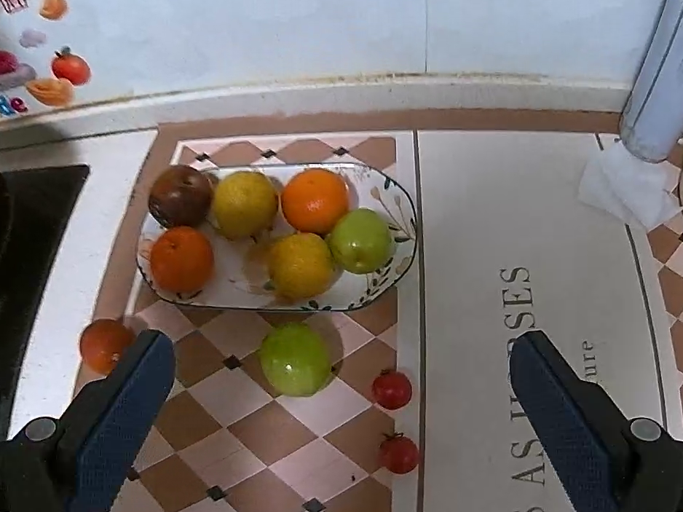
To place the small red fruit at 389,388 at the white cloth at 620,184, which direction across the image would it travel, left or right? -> right
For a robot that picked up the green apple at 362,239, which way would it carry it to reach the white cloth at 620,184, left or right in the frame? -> right
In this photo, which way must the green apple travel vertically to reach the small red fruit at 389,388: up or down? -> down
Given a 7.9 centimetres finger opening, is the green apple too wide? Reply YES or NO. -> NO.
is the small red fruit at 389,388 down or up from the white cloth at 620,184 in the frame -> down
